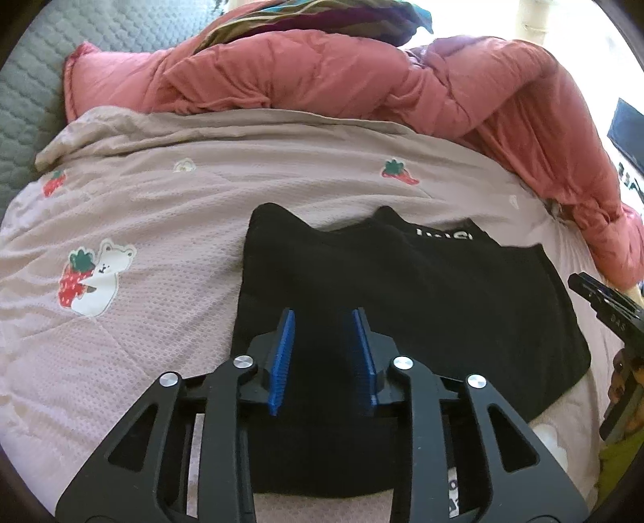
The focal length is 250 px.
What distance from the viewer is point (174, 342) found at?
14.9cm

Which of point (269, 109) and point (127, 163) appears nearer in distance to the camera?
point (127, 163)

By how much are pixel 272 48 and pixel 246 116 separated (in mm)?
132

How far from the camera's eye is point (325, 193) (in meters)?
0.28

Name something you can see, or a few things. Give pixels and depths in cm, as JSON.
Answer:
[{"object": "small black garment", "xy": [422, 289], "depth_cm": 20.6}, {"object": "bulky pink quilt", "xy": [362, 77], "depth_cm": 34.5}, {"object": "pink strawberry-print bedspread", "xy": [161, 208], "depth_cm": 22.4}]

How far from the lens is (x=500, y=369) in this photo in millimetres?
151

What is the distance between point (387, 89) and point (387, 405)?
0.48 meters

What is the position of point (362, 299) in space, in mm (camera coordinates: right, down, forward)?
(29, 30, 174)

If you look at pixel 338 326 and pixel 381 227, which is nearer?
pixel 338 326

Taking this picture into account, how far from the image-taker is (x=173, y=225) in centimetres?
21.3

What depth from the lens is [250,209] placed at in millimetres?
245

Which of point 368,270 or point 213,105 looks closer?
point 368,270

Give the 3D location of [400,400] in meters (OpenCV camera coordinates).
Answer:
(0.024, 0.044, 0.064)

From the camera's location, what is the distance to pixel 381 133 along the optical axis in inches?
15.55

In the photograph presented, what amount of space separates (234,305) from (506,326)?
0.829 ft

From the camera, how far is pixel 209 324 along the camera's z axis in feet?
0.54

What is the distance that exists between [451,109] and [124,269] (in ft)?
1.78

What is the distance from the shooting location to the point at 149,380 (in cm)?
12.6
